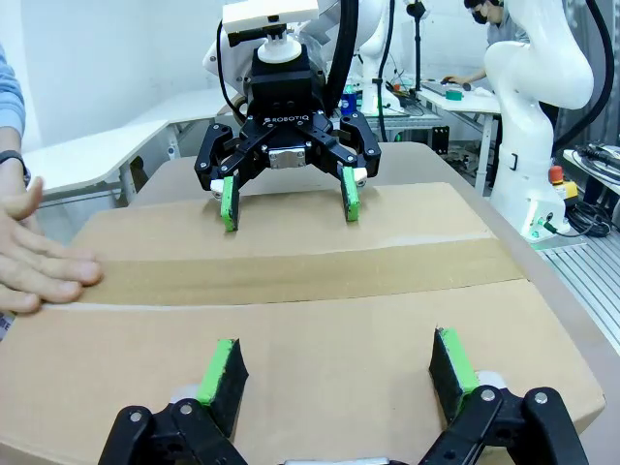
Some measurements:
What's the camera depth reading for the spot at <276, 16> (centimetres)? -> It's 21.6 cm away.
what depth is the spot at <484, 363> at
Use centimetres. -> Looks like 14.3 cm.
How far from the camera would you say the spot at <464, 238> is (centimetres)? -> It's roughly 22.8 cm from the lens.
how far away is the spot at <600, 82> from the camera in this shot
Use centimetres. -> Its depth is about 200.1 cm.
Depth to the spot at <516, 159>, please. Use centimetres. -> The spot at <516, 159> sits about 58.3 cm away.
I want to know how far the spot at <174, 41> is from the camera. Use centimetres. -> That's 241.4 cm.
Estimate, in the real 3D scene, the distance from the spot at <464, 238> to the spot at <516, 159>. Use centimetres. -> Close to 48.2 cm.
